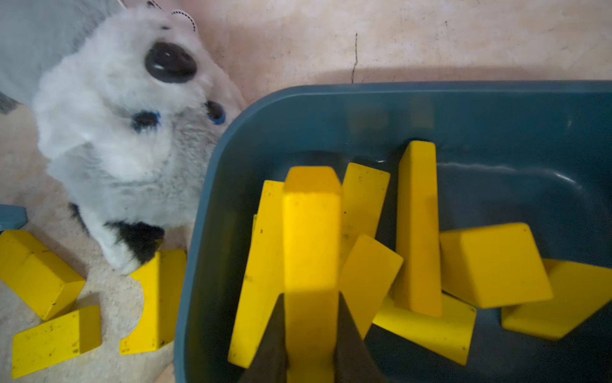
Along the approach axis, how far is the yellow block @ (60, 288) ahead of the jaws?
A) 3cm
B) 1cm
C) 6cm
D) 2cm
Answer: C) 6cm
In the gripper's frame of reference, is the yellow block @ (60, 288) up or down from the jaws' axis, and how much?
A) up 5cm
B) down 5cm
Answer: B) down 5cm
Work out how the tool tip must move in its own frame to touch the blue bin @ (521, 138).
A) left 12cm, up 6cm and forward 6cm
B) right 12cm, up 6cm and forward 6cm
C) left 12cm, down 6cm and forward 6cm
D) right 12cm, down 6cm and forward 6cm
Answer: B) right 12cm, up 6cm and forward 6cm
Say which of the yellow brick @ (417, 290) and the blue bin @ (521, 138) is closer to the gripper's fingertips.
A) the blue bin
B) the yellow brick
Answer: B) the yellow brick
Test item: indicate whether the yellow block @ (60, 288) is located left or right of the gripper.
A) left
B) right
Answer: A) left
